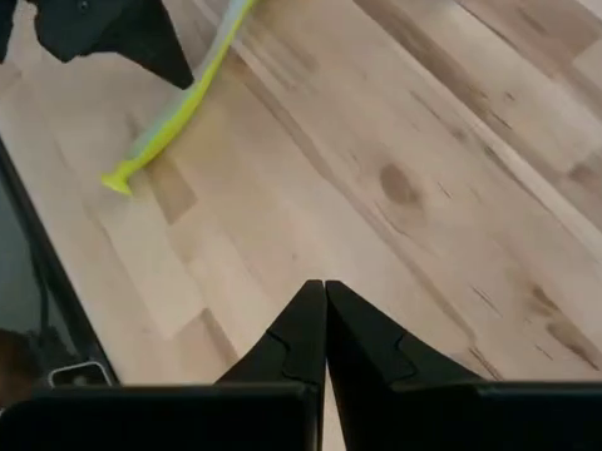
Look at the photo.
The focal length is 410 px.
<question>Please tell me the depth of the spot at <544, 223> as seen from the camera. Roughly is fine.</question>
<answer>24 cm.</answer>
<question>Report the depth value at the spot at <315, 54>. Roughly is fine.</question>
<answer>30 cm.</answer>
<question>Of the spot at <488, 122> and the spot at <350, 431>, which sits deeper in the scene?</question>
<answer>The spot at <488, 122>.</answer>
